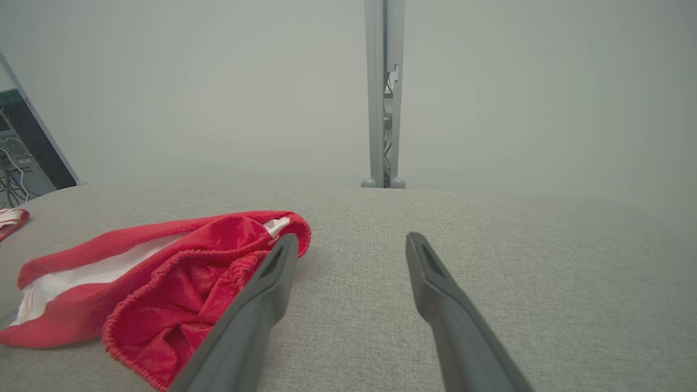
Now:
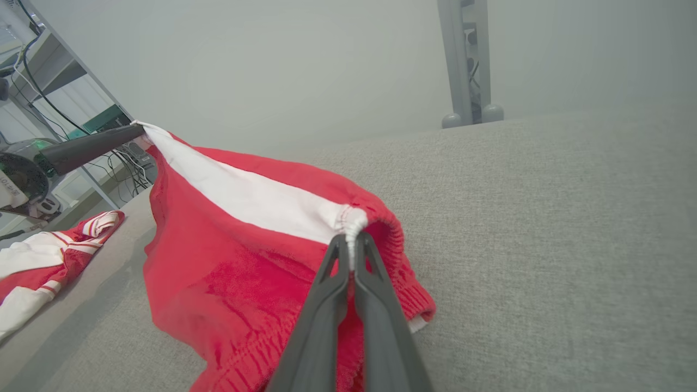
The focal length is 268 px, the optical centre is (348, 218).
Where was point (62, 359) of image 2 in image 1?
out of view
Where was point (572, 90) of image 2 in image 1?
[449, 177]
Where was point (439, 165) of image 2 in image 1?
[364, 209]
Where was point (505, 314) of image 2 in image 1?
[402, 293]
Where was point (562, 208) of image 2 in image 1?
[434, 241]
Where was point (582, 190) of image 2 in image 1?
[445, 233]
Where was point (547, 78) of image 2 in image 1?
[434, 166]
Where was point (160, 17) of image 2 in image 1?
[115, 32]
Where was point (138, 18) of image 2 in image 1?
[89, 26]
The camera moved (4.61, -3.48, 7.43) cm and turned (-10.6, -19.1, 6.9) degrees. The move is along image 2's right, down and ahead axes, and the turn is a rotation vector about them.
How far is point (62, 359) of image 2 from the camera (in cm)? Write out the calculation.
Match in image 1: out of view, so can't triangulate
Depth ≈ 24.7 cm
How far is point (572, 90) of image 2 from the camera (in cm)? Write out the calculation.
Match in image 1: (449, 177)
Lens distortion: too large to triangulate
Depth ≈ 45.2 cm
